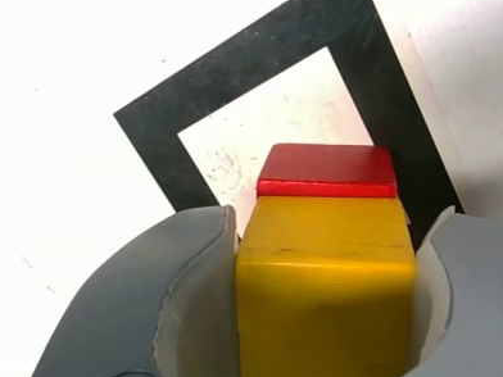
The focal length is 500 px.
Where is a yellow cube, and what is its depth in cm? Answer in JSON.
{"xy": [323, 263], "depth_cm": 11.0}
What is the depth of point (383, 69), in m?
0.16
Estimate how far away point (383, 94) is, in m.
0.17
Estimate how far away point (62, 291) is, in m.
0.23
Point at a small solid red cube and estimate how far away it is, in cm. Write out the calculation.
Location: (315, 171)
Opposite edges: (262, 170), (393, 171)
Span in pixels = sqrt((393 - 262)^2 + (171 - 170)^2) = 131 px
Physical span ≈ 3.9 cm
Depth = focal length * physical span / span in pixels = 500 * 3.9 / 131 = 14.9 cm
